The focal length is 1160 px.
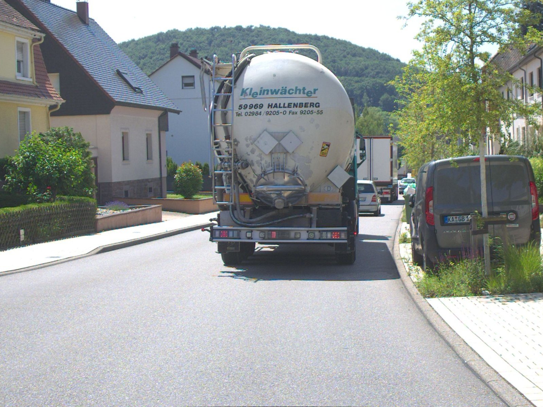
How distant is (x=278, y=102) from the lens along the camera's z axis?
19.1m

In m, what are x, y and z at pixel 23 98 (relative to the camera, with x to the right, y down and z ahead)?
(-8.13, -3.43, 38.10)

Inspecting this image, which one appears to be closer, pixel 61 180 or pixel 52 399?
pixel 52 399

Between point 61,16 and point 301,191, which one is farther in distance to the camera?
point 61,16

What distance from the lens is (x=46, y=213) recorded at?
28689 mm

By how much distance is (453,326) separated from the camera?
12.6m

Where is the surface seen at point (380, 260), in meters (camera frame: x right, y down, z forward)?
(2.19, 1.14, 23.40)

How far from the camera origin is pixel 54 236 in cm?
2922

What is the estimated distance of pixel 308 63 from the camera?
1930cm

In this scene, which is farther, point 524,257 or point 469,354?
point 524,257

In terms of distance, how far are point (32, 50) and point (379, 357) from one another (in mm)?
32321

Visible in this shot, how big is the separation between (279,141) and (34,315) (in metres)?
6.51

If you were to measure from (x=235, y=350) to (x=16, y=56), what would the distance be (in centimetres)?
2976

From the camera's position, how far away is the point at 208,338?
11761 mm

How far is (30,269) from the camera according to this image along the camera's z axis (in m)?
20.6

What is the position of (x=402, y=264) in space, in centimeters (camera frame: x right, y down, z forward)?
(250, 116, 2218)

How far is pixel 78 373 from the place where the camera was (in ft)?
31.4

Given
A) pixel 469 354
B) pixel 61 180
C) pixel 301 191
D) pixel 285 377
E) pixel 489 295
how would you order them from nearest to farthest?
pixel 285 377 < pixel 469 354 < pixel 489 295 < pixel 301 191 < pixel 61 180

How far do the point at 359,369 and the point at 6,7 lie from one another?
3386cm

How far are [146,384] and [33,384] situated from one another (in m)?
0.89

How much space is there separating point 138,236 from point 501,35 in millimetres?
17134

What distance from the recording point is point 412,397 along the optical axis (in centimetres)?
841

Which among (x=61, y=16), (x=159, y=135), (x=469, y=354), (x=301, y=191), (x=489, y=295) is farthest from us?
(x=159, y=135)
